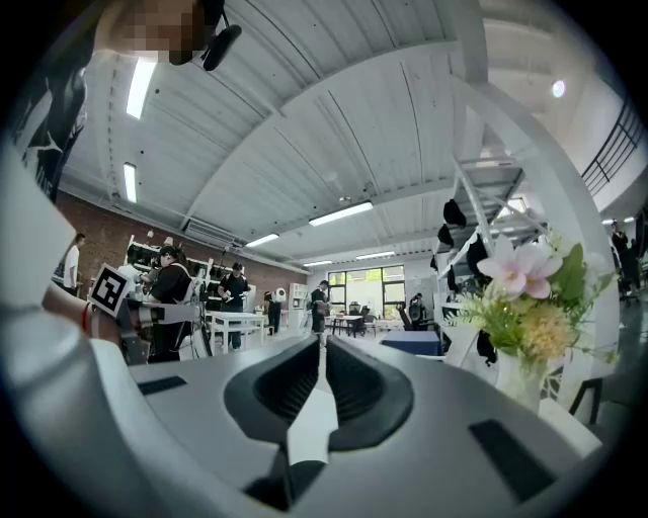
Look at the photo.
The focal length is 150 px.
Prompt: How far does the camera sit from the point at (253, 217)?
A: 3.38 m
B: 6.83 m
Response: A

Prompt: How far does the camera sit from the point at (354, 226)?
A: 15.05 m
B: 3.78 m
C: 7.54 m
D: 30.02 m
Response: B

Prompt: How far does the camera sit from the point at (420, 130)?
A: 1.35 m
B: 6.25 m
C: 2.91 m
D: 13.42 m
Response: A

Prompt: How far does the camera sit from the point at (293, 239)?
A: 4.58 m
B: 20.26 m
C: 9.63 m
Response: A

